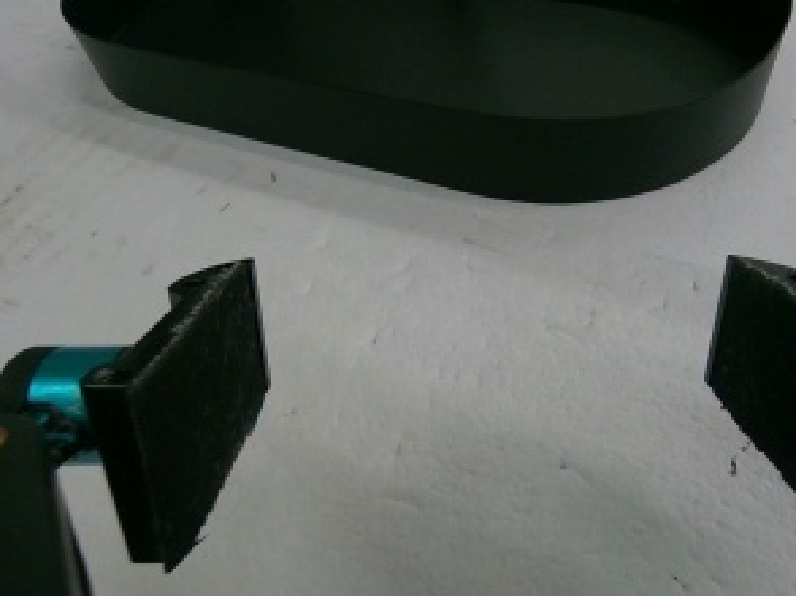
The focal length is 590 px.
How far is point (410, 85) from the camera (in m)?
0.233
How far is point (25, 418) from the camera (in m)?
0.067
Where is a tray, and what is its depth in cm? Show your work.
Location: (437, 82)
Edges: (123, 101), (759, 101)
Span in the image = 759 - 123 = 636 px
Real span ≈ 23.6 cm
Distance from the camera = focal length × real span / span in the image = 590 × 23.6 / 636 = 21.9 cm
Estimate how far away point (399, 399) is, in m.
0.143
